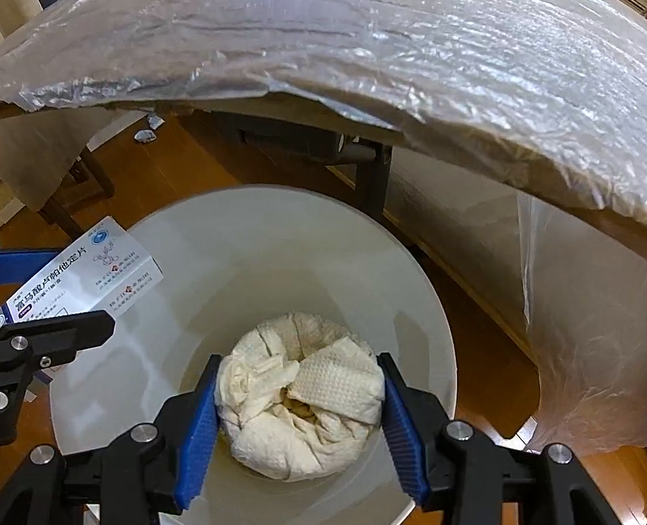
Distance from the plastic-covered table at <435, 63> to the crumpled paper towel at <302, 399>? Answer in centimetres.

10.3 cm

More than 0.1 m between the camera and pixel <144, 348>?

Yes

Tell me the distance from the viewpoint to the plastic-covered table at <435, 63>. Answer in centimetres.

8.6 cm

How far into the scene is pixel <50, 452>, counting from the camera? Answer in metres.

0.053 m

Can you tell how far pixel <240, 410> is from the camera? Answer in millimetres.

91 mm

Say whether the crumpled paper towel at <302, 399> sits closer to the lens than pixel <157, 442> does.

No

